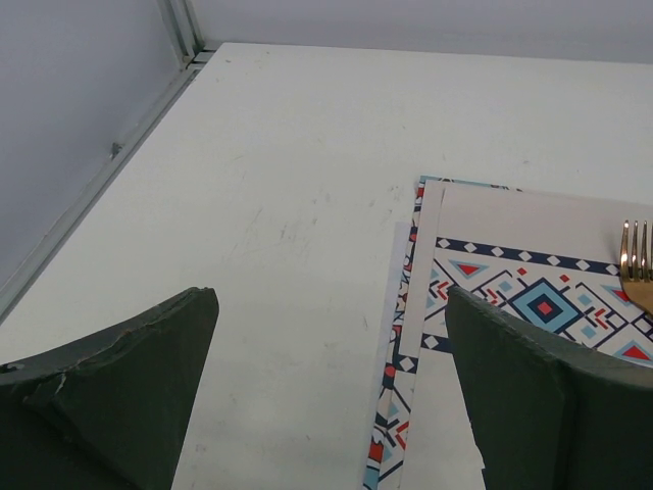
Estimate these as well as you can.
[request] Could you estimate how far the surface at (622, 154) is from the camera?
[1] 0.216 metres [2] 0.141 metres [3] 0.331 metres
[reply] [3] 0.331 metres
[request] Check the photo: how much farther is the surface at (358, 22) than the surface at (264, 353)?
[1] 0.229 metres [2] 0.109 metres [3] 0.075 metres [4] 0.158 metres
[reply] [1] 0.229 metres
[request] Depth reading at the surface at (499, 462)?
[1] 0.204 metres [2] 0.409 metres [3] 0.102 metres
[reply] [3] 0.102 metres
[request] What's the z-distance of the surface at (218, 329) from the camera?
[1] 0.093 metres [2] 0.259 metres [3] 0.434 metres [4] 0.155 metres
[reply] [2] 0.259 metres
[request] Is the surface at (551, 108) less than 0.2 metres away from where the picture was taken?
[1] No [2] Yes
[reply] [1] No
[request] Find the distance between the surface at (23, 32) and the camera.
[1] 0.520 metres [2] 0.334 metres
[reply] [2] 0.334 metres
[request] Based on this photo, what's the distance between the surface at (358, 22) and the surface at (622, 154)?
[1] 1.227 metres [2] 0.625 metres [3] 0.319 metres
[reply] [3] 0.319 metres
